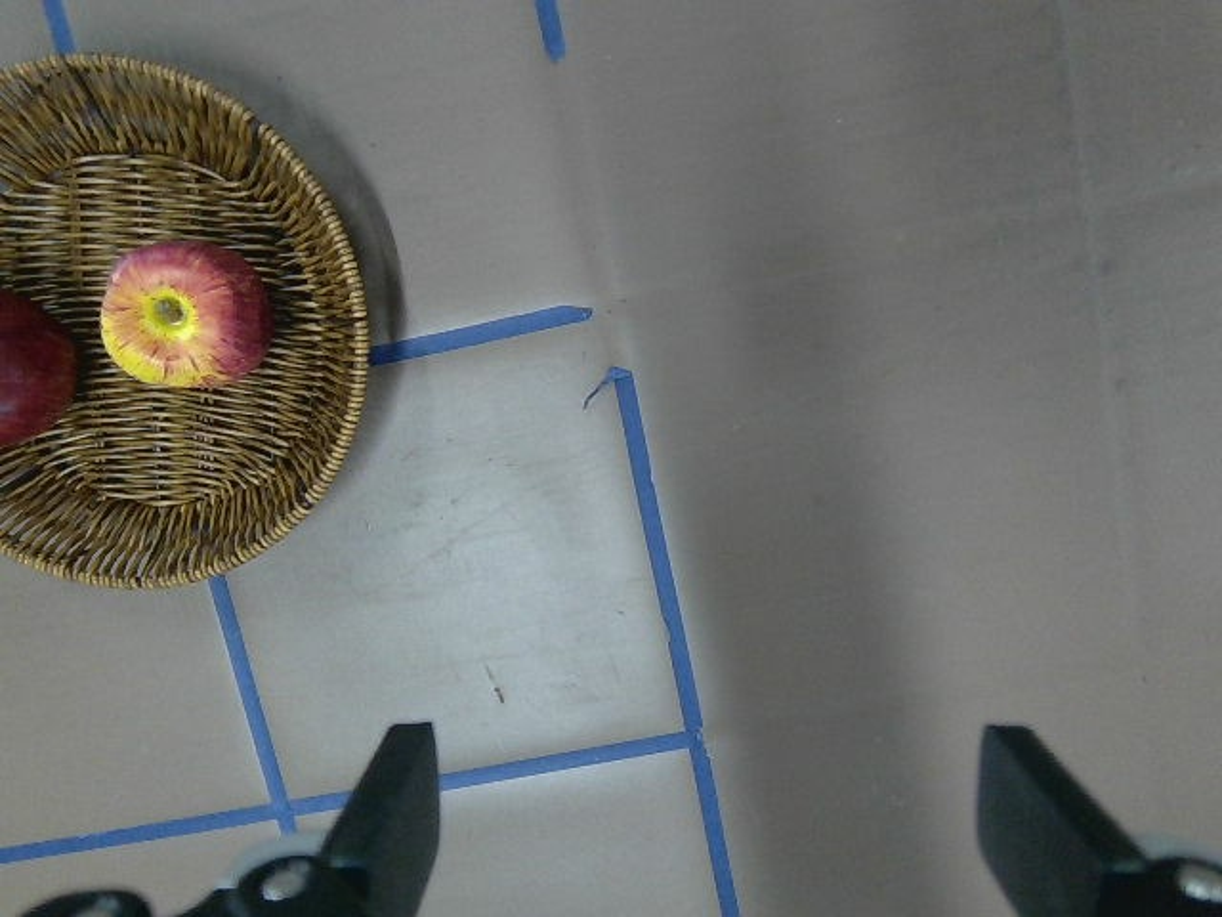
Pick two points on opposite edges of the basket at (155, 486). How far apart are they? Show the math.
True size ≈ 23.4 cm
Opposite edges: (184, 75), (184, 583)
Size in the image = 583 − 75 = 508 px
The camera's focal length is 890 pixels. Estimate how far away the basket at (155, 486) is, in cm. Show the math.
Depth = focal length × true size ÷ size in the image = 890 × 23.4 ÷ 508 = 41.0 cm
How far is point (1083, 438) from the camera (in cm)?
44.6
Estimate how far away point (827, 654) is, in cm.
47.1
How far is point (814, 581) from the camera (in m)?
0.463
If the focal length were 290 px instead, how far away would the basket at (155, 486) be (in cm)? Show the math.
Depth = focal length × true size ÷ size in the image = 290 × 23.4 ÷ 508 = 13.4 cm
